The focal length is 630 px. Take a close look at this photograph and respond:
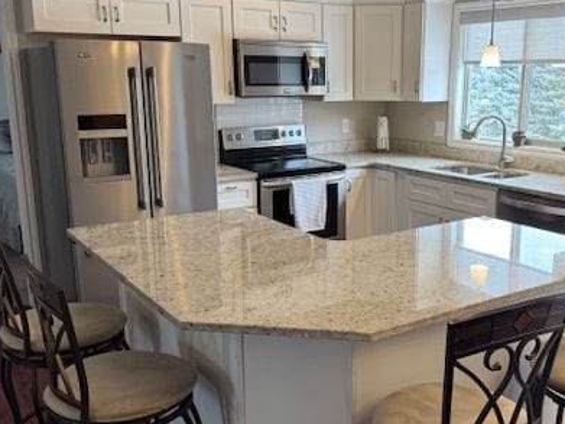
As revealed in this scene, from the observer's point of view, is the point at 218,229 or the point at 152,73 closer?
the point at 218,229

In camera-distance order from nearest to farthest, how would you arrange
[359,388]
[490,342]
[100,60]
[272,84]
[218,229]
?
[490,342]
[359,388]
[218,229]
[100,60]
[272,84]

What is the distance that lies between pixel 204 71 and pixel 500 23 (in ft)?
7.06

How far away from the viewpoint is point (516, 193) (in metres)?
3.74

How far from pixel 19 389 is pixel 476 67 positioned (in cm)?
379

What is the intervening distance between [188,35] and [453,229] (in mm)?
2511

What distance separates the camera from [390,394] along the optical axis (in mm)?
1957

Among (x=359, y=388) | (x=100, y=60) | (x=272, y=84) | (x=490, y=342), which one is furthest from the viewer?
(x=272, y=84)

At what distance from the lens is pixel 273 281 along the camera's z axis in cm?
204

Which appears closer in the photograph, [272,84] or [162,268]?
[162,268]

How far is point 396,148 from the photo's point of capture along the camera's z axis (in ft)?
18.3

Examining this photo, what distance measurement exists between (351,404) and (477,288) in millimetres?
526

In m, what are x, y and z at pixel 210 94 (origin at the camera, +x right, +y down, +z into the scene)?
(-0.47, -0.76, 4.24)

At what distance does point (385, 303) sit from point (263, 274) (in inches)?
18.4

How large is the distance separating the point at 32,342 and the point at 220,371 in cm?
75

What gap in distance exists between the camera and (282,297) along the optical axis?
1897 millimetres

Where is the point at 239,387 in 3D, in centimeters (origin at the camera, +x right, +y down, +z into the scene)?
(-13, 55, 203)

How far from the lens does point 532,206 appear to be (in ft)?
11.9

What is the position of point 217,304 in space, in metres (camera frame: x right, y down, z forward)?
(-0.18, 0.27, 1.85)

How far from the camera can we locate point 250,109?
5049 mm

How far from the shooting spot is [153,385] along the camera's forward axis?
2018mm

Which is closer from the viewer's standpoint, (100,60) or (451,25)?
(100,60)

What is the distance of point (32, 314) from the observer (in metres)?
2.69
